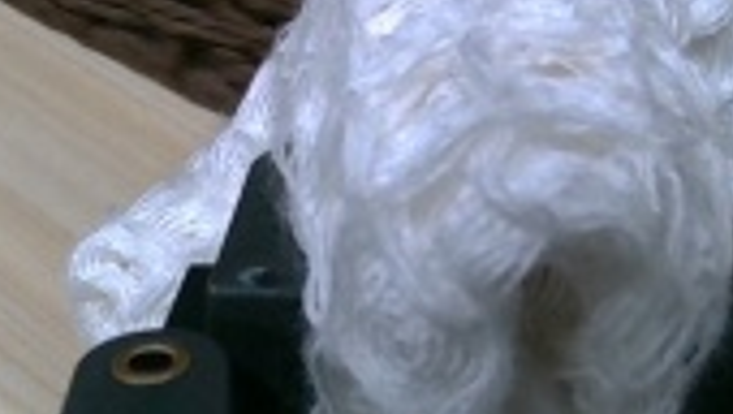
Prompt: the spot at pixel (476, 178) vs the spot at pixel (92, 23), which is further away
Tell me briefly.
Response: The spot at pixel (92, 23), by depth.

Prompt: What's the camera depth reading for the spot at pixel (312, 166) (cm)? Tell me briefly.
Response: I'd say 8 cm.

Prompt: Are the camera and the spot at pixel (515, 312) separated by more than 8.7 cm? (Y/N)
Response: N

